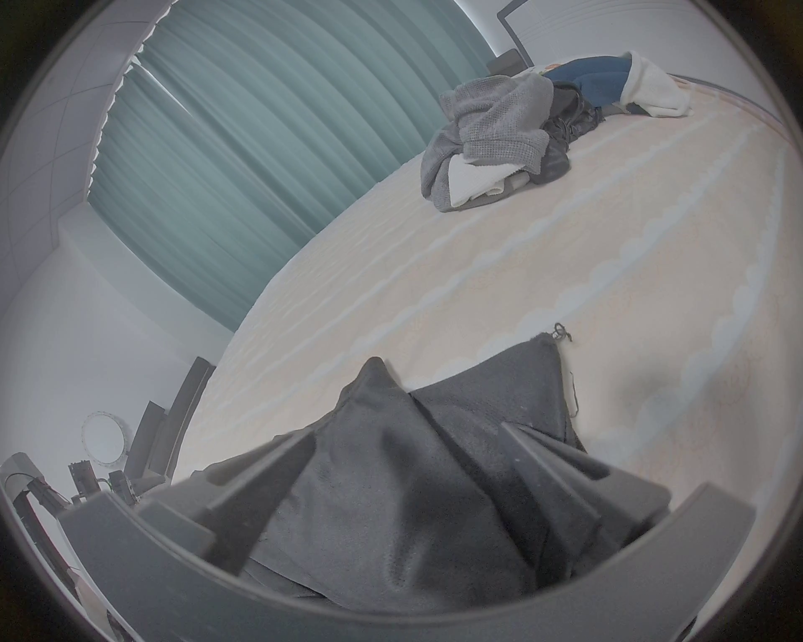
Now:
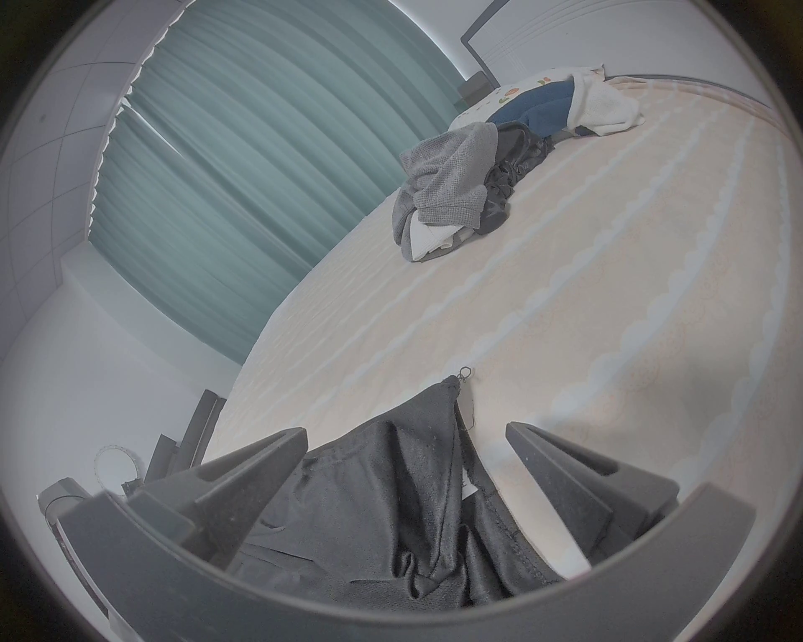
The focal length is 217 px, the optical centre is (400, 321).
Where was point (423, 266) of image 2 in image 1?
[463, 215]
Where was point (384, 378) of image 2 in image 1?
[418, 341]
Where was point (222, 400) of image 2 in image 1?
[213, 368]
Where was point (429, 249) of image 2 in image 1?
[472, 195]
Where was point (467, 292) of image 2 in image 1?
[535, 238]
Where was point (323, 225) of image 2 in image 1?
[332, 192]
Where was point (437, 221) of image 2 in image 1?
[491, 158]
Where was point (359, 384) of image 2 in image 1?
[378, 349]
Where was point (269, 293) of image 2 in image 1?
[270, 259]
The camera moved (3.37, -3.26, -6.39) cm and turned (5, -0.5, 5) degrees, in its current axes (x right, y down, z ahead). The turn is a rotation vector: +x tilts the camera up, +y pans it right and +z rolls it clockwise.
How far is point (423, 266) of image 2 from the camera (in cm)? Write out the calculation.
In image 1: (463, 215)
Lens distortion: too large to triangulate
Depth ≈ 31.5 cm
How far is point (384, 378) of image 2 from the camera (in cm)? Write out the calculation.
In image 1: (418, 341)
Lens distortion: small
With the camera's turn undone = (418, 341) rotated by (-5, 0.5, -5) degrees = (423, 359)
Disparity in x = 423 - 384 = 39 px
Pixels from centre = 423 - 400 = 23 px
Depth = (focal length * move right - pixels from centre * move ahead) / disparity = (217 * 3.37 - 23 * (-6.39)) / 39 = (731.29 - (-146.97)) / 39 = 878.26 / 39 = 22.5 cm
